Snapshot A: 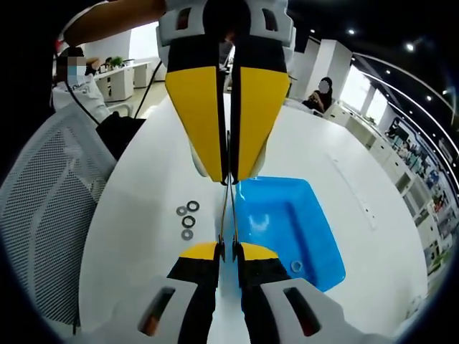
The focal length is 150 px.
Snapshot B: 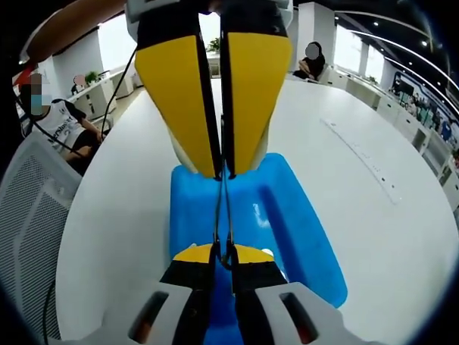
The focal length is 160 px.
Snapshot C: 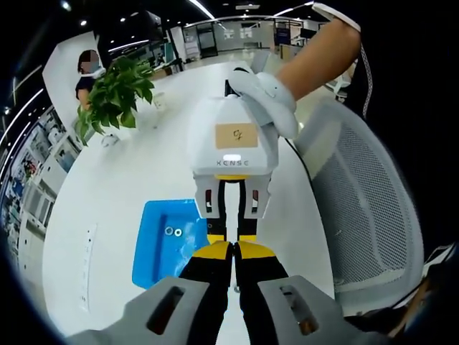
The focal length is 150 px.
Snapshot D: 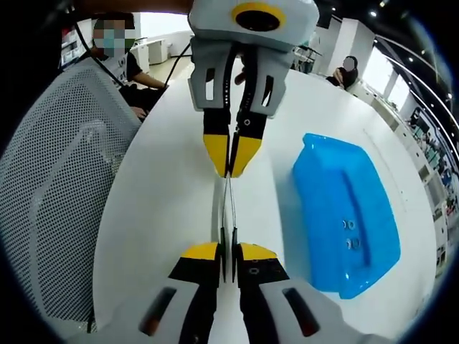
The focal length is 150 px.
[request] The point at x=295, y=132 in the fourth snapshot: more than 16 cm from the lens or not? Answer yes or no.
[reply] yes
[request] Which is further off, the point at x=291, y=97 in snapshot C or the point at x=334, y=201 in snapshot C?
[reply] point at x=334, y=201 in snapshot C
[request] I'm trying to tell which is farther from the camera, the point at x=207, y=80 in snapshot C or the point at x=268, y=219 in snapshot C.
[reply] point at x=207, y=80 in snapshot C
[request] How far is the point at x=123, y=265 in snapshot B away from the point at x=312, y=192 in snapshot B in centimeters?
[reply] 25.8
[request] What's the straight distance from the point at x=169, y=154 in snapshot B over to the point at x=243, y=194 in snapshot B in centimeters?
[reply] 14.9
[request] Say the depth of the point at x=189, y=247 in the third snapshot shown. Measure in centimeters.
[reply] 24.9
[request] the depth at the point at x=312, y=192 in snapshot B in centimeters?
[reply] 20.2
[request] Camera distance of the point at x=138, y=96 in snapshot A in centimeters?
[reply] 258.1
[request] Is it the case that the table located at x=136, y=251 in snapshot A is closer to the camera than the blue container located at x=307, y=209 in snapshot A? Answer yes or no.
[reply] yes
